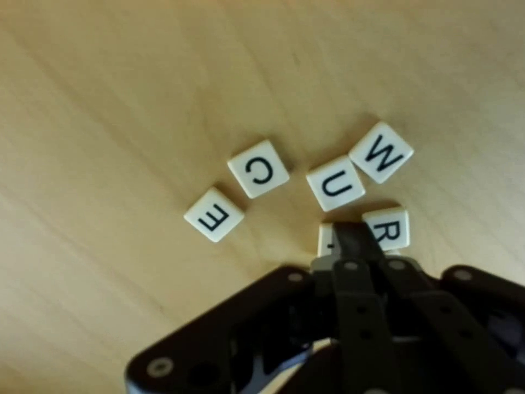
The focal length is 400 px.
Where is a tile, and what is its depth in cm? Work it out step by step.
Pixel: (257, 167)
Edges: (238, 180), (280, 158)
Apparent span = √((280 − 238)² + (180 − 158)²) = 47 px
Real span ≈ 1.9 cm
Depth = focal length × real span ÷ apparent span = 400 × 1.9 ÷ 47 = 16.2 cm
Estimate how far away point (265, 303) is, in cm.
10.7
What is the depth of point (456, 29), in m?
0.140
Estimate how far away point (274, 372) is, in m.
0.114
